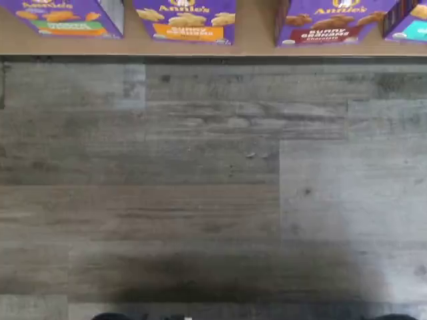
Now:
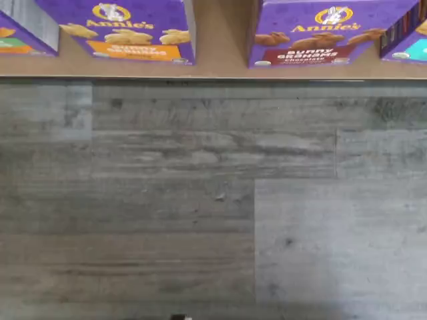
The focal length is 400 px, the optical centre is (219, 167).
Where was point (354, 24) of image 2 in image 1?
[362, 7]
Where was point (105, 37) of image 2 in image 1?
[169, 20]
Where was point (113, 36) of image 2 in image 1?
[175, 19]
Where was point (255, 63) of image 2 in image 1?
[283, 42]
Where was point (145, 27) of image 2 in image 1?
[203, 10]
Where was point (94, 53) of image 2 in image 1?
[154, 34]
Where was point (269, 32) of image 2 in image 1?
[297, 14]
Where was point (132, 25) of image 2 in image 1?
[193, 9]
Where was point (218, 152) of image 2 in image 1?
[249, 118]
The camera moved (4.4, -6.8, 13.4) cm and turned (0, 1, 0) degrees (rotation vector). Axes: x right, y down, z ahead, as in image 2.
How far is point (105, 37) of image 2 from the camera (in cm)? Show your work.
Match in image 1: (169, 20)
Lens distortion: small
Without the rotation = (169, 20) rotated by (0, -1, 0) degrees = (162, 20)
Shift in x = 162 - 105 = 57 px
Pixels from centre = 162 - 219 = -57 px
Depth = (focal length × move right - pixels from centre × move ahead) / shift = (400 × 4.4 - (-57) × 13.4) / 57 = (1760 - (-763.8)) / 57 = 2523.8 / 57 = 44.3 cm
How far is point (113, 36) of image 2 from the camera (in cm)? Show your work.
Match in image 1: (175, 19)
Lens distortion: small
Without the rotation = (175, 19) rotated by (0, -1, 0) degrees = (168, 19)
Shift in x = 168 - 113 = 55 px
Pixels from centre = 168 - 219 = -51 px
Depth = (focal length × move right - pixels from centre × move ahead) / shift = (400 × 4.4 - (-51) × 13.4) / 55 = (1760 - (-683.4)) / 55 = 2443.4 / 55 = 44.4 cm
